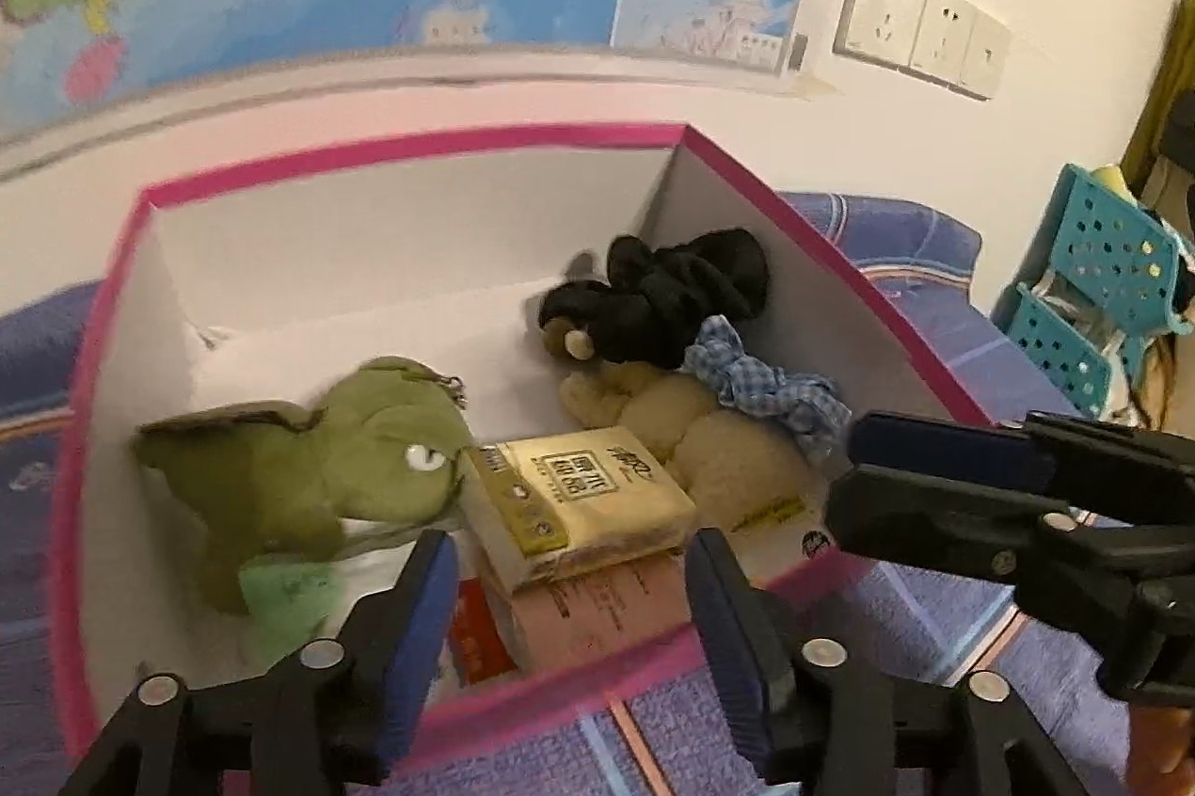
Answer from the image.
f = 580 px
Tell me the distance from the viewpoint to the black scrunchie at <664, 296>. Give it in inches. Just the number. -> 9.9
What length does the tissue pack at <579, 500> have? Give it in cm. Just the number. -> 7.7
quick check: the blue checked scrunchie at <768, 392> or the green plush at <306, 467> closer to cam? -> green plush
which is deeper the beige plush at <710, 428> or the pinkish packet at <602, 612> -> beige plush
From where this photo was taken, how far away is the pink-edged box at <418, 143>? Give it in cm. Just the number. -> 25.1
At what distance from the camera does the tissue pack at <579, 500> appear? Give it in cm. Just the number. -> 19.3
